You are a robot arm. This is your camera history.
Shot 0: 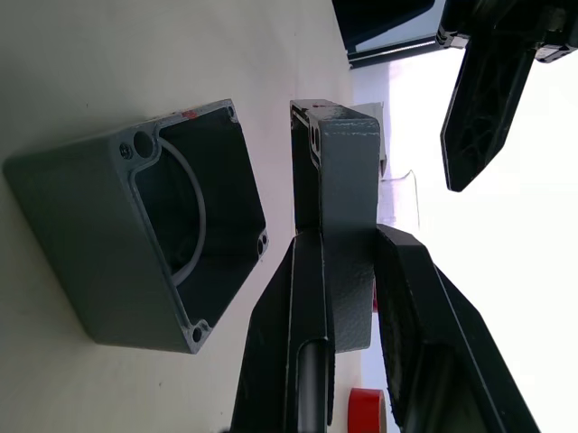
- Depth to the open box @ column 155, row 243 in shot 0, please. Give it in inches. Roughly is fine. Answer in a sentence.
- The open box @ column 155, row 243 in shot 0 is at a depth of 4 inches.
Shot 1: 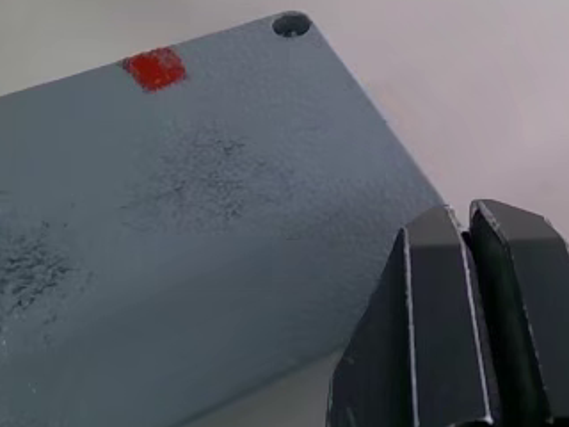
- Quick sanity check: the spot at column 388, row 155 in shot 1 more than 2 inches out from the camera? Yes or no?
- yes
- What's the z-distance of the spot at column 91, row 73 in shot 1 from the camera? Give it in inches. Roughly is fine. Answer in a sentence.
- The distance from the camera to the spot at column 91, row 73 in shot 1 comes out to 5 inches.
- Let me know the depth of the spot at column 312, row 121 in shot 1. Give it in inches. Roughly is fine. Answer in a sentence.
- From the lens, the spot at column 312, row 121 in shot 1 is about 5 inches away.
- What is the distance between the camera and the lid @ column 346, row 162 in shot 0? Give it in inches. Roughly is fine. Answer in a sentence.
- The lid @ column 346, row 162 in shot 0 has a depth from the camera of 3 inches.
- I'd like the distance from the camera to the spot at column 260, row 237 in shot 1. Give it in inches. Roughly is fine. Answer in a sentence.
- The spot at column 260, row 237 in shot 1 is at a depth of 4 inches.
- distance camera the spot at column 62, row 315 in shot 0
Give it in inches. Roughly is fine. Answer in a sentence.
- From the lens, the spot at column 62, row 315 in shot 0 is about 4 inches away.
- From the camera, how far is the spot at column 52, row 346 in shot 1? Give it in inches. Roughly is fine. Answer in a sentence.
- The spot at column 52, row 346 in shot 1 has a depth from the camera of 4 inches.
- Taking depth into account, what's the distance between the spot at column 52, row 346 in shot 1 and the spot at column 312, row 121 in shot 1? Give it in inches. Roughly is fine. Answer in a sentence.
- A string stretched from the spot at column 52, row 346 in shot 1 to the spot at column 312, row 121 in shot 1 would measure 2 inches.
